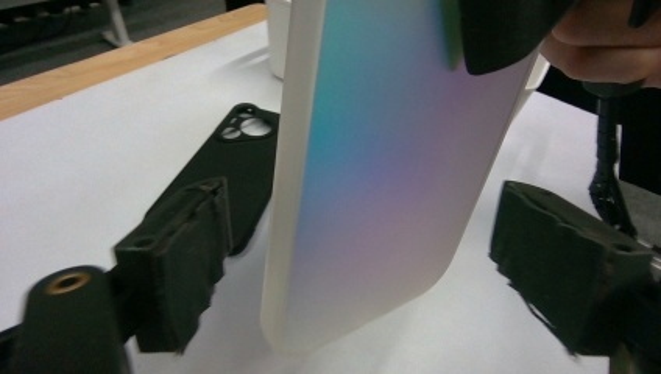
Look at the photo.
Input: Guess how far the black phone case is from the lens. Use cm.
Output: That's 28.0 cm.
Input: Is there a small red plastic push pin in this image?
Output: No
